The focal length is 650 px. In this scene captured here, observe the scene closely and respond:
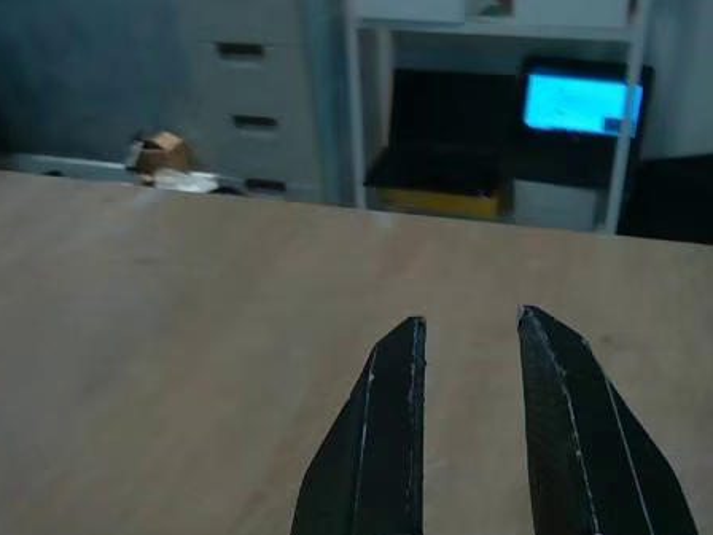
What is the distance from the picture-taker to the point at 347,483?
0.07 metres

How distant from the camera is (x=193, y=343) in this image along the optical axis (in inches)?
15.71

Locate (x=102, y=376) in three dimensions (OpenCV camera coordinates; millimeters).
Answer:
(-142, 61, 383)

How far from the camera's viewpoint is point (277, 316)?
1.352 ft

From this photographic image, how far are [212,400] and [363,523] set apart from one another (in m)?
0.31

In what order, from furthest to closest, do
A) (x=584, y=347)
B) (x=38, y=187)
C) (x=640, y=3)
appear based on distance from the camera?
1. (x=640, y=3)
2. (x=38, y=187)
3. (x=584, y=347)

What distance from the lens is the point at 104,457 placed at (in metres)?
0.34

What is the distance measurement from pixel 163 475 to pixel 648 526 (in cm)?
29.6

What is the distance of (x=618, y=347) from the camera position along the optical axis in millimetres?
326

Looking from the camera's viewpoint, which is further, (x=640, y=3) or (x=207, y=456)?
(x=640, y=3)

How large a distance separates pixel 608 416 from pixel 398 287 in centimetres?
33.6

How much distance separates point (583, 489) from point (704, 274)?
0.34 metres

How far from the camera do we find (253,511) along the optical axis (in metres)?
0.30

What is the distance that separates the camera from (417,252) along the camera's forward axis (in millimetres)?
436

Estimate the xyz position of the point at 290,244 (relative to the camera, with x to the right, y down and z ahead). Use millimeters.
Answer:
(-47, -17, 474)

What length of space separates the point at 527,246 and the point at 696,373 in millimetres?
135

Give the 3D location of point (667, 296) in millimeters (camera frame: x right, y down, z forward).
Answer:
(174, 17, 350)

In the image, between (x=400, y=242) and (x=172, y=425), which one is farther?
(x=400, y=242)

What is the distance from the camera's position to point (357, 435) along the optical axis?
7.8cm

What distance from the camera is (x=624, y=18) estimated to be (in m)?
1.04

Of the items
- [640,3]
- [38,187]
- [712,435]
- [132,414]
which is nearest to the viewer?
[712,435]

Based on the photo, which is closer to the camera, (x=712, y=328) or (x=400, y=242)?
(x=712, y=328)

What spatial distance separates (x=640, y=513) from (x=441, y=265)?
35.4 centimetres
